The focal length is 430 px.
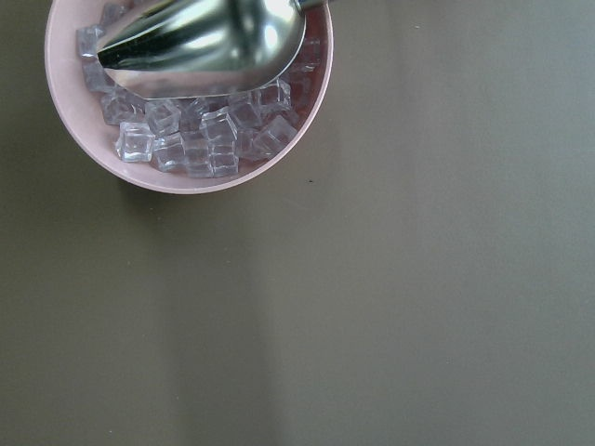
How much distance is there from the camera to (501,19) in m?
0.376

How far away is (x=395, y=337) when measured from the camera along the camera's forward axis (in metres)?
0.385

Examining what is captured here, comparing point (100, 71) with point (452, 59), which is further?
point (452, 59)

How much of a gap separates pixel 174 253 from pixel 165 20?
19.6 centimetres

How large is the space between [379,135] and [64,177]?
291 mm

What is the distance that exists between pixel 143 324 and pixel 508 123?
0.374 m

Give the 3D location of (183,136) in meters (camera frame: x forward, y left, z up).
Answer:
(0.335, 0.090, 0.067)

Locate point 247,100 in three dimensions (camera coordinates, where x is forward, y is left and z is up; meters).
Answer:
(0.320, 0.038, 0.090)

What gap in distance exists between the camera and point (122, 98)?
0.332m

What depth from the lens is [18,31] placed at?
1.301 ft

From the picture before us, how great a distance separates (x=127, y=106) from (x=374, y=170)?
0.690 feet

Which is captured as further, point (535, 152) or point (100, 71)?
point (535, 152)

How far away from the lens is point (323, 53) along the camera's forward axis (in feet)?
0.986

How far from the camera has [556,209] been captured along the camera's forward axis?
1.235 ft

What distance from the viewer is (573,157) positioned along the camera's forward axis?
375 millimetres

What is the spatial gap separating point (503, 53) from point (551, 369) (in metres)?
0.282

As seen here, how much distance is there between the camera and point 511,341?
0.380 meters

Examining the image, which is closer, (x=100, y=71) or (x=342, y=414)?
(x=100, y=71)

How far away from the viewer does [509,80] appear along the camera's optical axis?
0.377 m

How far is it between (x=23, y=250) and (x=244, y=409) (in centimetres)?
25.3

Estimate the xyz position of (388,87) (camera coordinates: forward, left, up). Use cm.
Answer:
(38.2, -7.9, 11.9)
